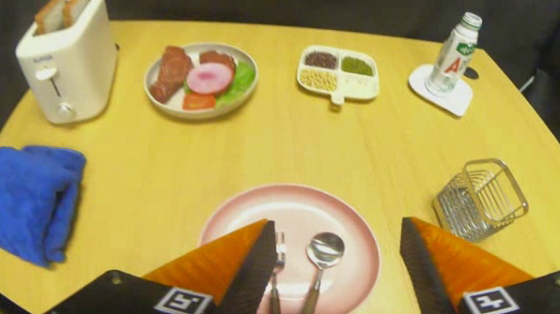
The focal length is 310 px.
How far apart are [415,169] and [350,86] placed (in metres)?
0.23

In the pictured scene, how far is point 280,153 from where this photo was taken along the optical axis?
453mm

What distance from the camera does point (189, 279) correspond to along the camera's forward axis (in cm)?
10.3

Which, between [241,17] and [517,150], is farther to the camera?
[241,17]

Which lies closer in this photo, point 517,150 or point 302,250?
point 302,250

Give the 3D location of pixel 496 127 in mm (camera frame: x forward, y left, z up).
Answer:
(517, -439, 54)

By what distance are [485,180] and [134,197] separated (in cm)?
48.9

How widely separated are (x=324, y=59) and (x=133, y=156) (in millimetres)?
433

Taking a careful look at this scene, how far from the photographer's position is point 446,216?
0.37 metres

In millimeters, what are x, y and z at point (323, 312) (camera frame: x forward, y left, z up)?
(289, -35, -194)

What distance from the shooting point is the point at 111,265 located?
315mm

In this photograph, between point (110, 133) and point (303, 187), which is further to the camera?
point (110, 133)

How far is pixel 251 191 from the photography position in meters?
0.38

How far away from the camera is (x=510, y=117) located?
0.54m

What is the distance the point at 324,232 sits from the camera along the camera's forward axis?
35.6cm

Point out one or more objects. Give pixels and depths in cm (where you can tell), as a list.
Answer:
- fork (275, 307): 29.0 cm
- wire cutlery holder (482, 199)
- pink plate (336, 213): 37.2 cm
- white toaster (69, 63)
- bottle (454, 55): 49.6 cm
- divided dish (338, 72): 58.1 cm

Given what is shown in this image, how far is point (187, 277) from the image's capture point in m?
0.10

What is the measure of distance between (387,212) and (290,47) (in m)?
0.48
